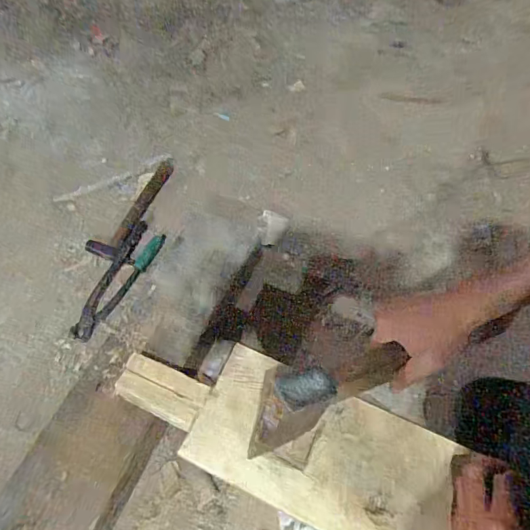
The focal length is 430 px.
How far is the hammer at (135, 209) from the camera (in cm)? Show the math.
Edges: (172, 160), (88, 251)
Physical span parallel to the image plane ≈ 22.6 cm
Span in the image = √((172 − 88)² + (251 − 160)²) = 124 px
Distance from the camera = focal length × physical span ÷ span in the image = 430 × 22.6 ÷ 124 = 78.4 cm
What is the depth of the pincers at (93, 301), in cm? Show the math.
Edges: (159, 234), (74, 339)
Physical span parallel to the image plane ≈ 21.9 cm
Span in the image = √((159 − 74)² + (339 − 234)²) = 135 px
Distance from the camera = focal length × physical span ÷ span in the image = 430 × 21.9 ÷ 135 = 69.8 cm
